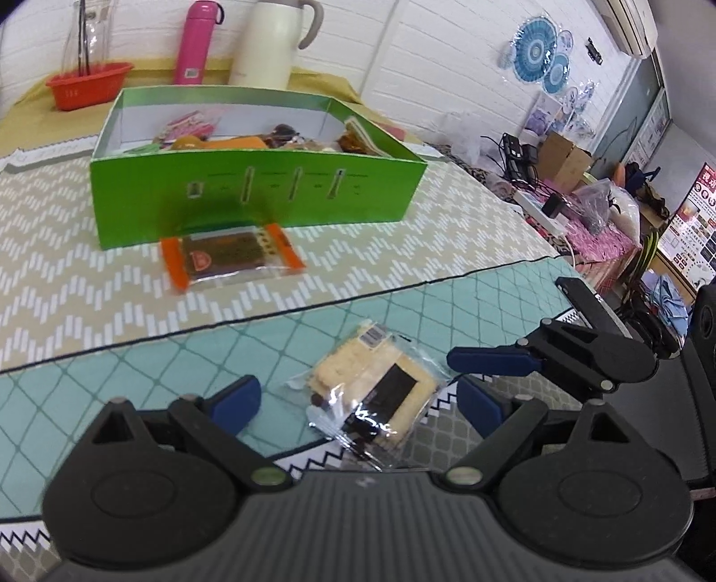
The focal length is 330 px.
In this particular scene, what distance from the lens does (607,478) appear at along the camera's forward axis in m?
0.05

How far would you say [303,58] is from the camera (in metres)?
0.64

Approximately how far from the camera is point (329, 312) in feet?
0.70

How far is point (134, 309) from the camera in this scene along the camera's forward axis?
160mm

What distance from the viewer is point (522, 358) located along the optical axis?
0.18 metres

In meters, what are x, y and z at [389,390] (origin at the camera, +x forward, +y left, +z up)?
(0.171, -0.010, -0.048)

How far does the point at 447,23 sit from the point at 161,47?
0.77m

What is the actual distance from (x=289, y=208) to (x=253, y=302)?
8.9 centimetres

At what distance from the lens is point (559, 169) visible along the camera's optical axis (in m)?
1.28

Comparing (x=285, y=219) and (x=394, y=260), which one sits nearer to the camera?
(x=285, y=219)

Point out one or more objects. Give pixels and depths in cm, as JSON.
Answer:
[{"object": "green box", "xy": [250, 196], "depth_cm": 22.1}, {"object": "cracker packet", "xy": [373, 394], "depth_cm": 16.7}]

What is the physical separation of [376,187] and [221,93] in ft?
0.75

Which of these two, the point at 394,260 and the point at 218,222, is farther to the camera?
the point at 394,260

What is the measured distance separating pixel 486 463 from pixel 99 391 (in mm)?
169

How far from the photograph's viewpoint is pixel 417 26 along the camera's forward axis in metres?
0.69

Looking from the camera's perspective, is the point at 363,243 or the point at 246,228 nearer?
the point at 246,228

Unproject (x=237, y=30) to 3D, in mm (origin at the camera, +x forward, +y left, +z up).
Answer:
(504, 285, 578)

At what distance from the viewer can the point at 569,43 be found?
3.112 feet
